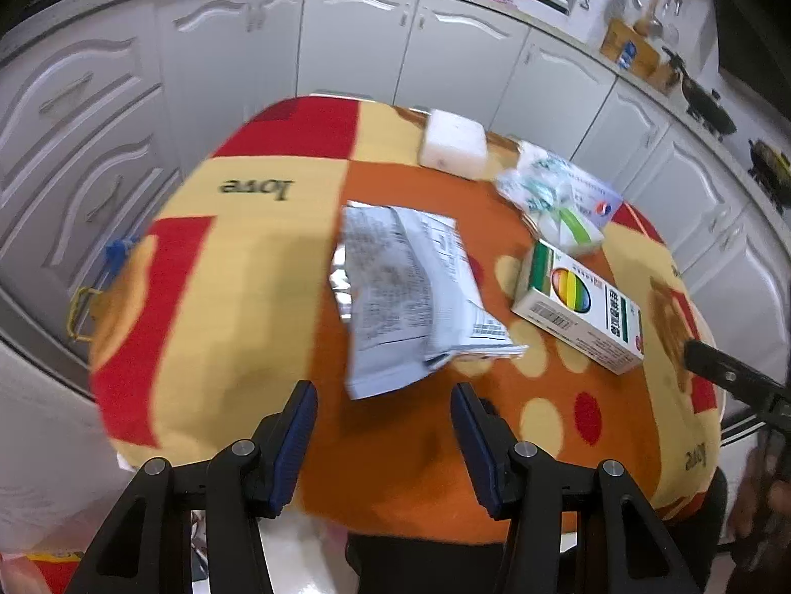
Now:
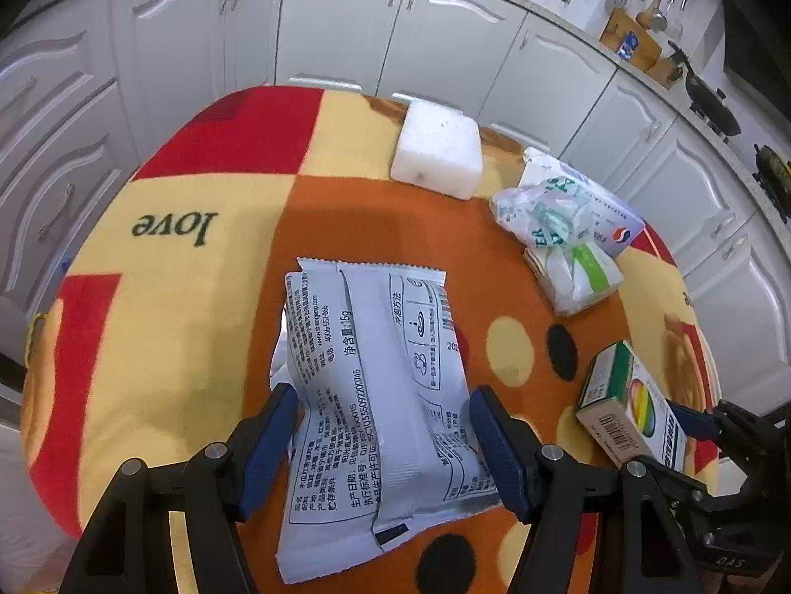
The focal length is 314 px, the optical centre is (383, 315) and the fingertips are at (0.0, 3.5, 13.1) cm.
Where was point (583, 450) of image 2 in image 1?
[579, 361]
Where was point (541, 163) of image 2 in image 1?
[532, 152]
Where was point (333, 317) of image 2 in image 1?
[386, 226]
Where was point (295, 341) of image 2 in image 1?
[355, 243]
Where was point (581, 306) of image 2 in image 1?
[567, 252]
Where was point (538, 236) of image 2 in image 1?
[530, 203]
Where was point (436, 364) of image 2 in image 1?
[459, 266]
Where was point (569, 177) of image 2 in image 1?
[552, 160]
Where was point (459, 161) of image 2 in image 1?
[469, 150]
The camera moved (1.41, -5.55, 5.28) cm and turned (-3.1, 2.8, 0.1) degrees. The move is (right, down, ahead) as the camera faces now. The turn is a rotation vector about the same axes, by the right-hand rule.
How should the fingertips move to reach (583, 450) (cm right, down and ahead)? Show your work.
Match in image 1: (579, 361)
Lens distortion: too large to triangulate
Estimated depth ~ 13.3 cm
Right of the camera ~ 10.9 cm
Down from the camera ~ 7.4 cm
From the fingertips = (right, down, depth) - fingertips = (10.9, 7.4, 13.3) - (0.0, 3.5, 13.1) = (10.9, 3.9, 0.2) cm
If I closed now, would that point be between the fingertips? no
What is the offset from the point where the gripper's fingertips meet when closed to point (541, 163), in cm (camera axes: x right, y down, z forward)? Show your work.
Match in image 1: (532, 152)
Lens distortion: too large to triangulate
Estimated depth ~ 17.9 cm
Right of the camera ~ 11.0 cm
Down from the camera ~ -10.6 cm
From the fingertips = (right, down, depth) - fingertips = (11.0, -10.6, 17.9) - (0.0, 3.5, 13.1) = (11.0, -14.1, 4.8) cm
If I closed now, would that point be between the fingertips? no
